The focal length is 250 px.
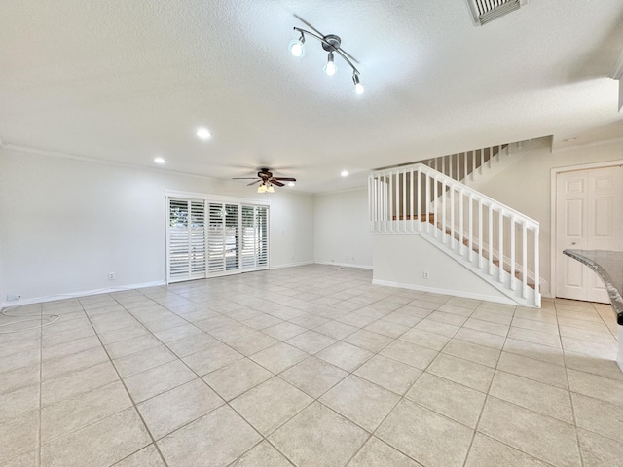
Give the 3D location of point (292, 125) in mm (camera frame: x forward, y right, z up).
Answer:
(3279, -251, 1420)

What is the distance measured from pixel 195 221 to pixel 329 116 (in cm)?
464

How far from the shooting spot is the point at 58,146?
4.05 meters

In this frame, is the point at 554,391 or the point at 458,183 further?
the point at 458,183

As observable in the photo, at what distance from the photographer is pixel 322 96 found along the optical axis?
256cm

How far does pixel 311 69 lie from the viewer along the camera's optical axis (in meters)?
2.12

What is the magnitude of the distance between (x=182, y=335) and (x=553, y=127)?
18.2 ft

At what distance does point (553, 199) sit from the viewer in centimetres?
432

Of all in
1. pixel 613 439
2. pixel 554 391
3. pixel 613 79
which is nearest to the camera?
pixel 613 439

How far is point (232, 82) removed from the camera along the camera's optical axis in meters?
2.30

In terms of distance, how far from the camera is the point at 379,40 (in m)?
1.81

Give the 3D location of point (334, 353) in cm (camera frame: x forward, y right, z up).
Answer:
(243, 22, -118)

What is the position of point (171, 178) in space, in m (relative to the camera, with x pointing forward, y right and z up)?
(5.81, -3.27, 1.29)

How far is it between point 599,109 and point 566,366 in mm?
2918

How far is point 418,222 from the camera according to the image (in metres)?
4.96

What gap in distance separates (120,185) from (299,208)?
5.02 metres

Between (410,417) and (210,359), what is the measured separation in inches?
69.1

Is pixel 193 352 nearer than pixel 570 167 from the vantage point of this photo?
Yes

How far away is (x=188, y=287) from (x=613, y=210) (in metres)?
7.71

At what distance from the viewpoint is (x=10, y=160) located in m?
4.09

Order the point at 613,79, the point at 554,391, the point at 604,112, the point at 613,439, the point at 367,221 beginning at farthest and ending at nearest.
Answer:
the point at 367,221 > the point at 604,112 > the point at 613,79 > the point at 554,391 > the point at 613,439

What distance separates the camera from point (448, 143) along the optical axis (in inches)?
160

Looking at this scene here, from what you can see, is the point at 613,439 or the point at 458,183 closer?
the point at 613,439
